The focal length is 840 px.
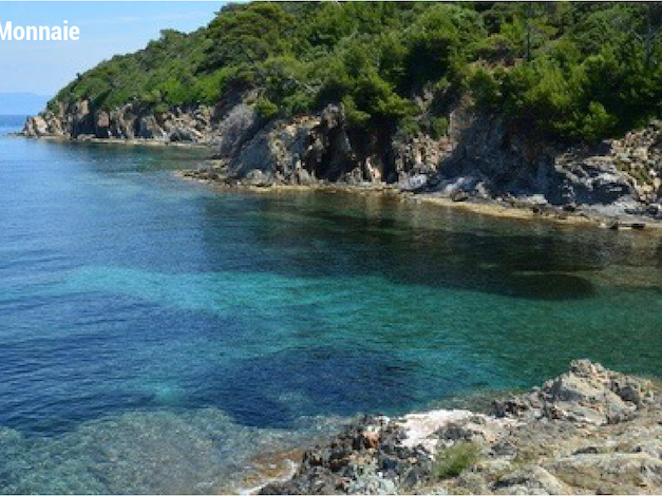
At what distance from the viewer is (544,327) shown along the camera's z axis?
3721 centimetres

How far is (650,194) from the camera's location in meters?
66.5

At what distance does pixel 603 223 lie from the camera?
64245 mm

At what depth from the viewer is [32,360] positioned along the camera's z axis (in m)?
31.6

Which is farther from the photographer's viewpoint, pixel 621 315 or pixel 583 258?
pixel 583 258

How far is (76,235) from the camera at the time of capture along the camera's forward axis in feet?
194

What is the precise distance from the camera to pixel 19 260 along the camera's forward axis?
50082mm

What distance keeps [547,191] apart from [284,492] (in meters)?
56.2

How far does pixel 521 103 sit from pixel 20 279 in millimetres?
46685

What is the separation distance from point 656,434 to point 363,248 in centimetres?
3698

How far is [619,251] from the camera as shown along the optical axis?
178 feet

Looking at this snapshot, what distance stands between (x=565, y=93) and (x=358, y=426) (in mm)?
56315

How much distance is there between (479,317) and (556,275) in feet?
34.5

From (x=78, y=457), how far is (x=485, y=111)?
2479 inches

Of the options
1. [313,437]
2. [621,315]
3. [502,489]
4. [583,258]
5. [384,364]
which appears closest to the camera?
[502,489]

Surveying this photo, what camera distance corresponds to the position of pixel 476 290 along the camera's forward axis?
43982 millimetres

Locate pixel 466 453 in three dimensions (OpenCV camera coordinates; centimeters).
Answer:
(305, 463, 1886)

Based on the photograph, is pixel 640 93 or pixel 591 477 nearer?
pixel 591 477

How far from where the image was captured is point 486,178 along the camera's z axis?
3057 inches

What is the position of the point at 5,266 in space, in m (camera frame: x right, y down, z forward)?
(-18.76, 1.07, 48.11)

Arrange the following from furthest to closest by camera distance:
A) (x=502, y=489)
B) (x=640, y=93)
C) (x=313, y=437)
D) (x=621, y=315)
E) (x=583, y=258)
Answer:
(x=640, y=93) > (x=583, y=258) > (x=621, y=315) > (x=313, y=437) > (x=502, y=489)

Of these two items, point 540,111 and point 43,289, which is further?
point 540,111

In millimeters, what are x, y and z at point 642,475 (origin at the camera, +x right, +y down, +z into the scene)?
(5983, 4372, 16097)
